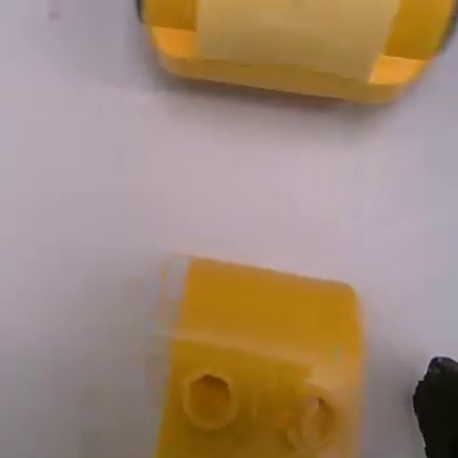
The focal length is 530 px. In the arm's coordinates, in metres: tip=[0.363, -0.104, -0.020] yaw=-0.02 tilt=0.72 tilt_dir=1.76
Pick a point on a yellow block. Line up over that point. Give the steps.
Yellow block: at (254, 410)
Spot straight below the gripper: (160, 388)
Error right in the picture ≈ 0.017 m
Error up in the picture ≈ -0.003 m
Picture right, in the arm's axes = (cos(yaw), sin(yaw)) = (cos(-0.02), sin(-0.02)) = (1.000, -0.020)
Picture up, in the arm's axes = (-sin(yaw), cos(yaw)) = (0.020, 1.000)
Move = error right * picture right + error up * picture up = 0.017 * (1.000, -0.020) + (-0.003) * (0.020, 1.000) = (0.017, -0.003) m
Target = tip + move = (0.363, -0.104) + (0.017, -0.003) = (0.380, -0.107) m
Length of the move = sqrt(0.017^2 + (-0.003)^2) = 0.017 m
Lined up before the move (within 0.02 m)? 0.017 < 0.02, so yes
